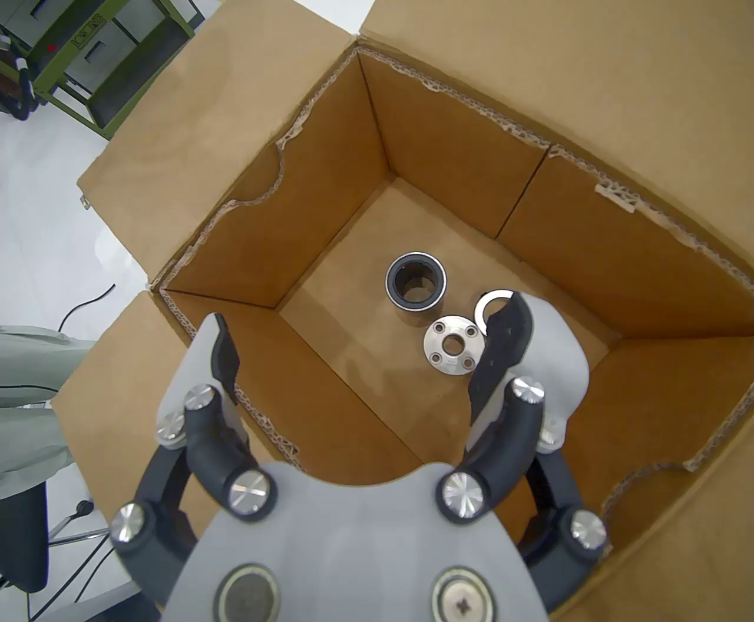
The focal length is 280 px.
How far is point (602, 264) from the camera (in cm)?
18.8
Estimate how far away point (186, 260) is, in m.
0.20
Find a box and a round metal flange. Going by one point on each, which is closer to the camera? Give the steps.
Box: at (572, 161), depth ≈ 14.0 cm
Round metal flange: at (454, 342), depth ≈ 28.4 cm
Compare the depths: 14.0 < 28.4
Closer: box
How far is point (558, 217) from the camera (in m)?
0.18
